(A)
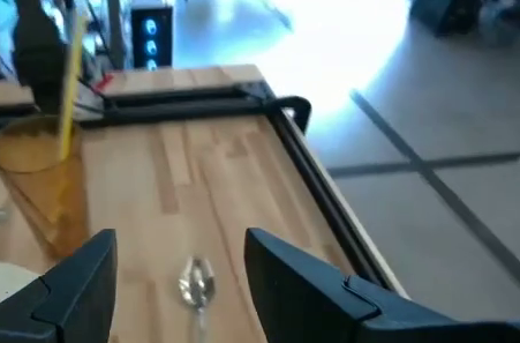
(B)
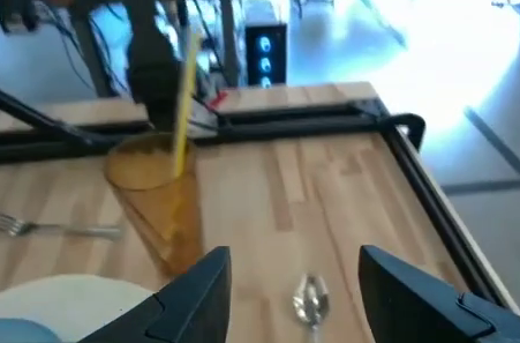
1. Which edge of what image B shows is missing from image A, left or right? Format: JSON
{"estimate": "left"}
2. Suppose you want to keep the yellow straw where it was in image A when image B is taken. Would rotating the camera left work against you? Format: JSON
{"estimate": "yes"}
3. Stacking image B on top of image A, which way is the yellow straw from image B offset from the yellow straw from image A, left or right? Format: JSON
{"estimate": "right"}
